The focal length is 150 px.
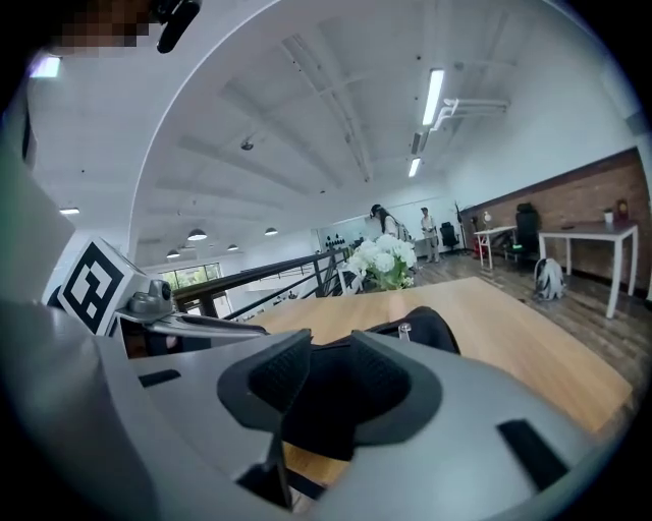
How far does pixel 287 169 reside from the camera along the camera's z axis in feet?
12.79

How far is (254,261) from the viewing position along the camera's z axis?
549.3cm

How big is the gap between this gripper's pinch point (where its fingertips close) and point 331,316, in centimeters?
56.8

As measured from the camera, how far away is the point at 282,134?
260.9cm

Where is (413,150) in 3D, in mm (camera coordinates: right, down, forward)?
(1926, -2411, 2794)

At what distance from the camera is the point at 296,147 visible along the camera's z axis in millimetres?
3098

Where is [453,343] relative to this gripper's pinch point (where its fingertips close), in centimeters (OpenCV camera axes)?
(14.1, 4.0, 1.6)

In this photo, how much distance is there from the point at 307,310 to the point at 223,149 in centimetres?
370.0

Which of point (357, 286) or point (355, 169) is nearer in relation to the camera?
point (357, 286)

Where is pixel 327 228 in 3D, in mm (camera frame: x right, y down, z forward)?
(-13, -1106, 5963)

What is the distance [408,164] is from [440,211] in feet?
6.31

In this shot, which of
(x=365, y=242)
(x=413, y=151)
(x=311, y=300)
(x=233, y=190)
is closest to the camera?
(x=365, y=242)

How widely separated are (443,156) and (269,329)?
18.056 ft

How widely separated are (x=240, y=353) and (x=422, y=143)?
12.880 feet

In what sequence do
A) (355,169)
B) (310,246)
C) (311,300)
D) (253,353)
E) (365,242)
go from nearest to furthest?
(253,353)
(365,242)
(311,300)
(355,169)
(310,246)

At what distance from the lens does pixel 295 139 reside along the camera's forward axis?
2.87 meters

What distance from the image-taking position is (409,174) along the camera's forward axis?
13.617 ft

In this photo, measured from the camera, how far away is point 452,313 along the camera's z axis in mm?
396

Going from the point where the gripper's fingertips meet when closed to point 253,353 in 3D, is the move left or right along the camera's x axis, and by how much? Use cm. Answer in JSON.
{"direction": "left", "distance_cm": 2.9}

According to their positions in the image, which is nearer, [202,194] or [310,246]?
[202,194]

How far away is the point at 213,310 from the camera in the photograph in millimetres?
709

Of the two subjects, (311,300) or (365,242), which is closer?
(365,242)

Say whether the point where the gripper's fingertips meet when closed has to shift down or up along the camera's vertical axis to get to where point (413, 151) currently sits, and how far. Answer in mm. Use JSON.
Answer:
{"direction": "up", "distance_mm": 2461}

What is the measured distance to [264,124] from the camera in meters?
2.21

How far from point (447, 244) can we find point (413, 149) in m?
3.33

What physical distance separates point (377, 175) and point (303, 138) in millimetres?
3331

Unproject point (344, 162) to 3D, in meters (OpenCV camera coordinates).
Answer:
(0.500, -2.782, 4.093)
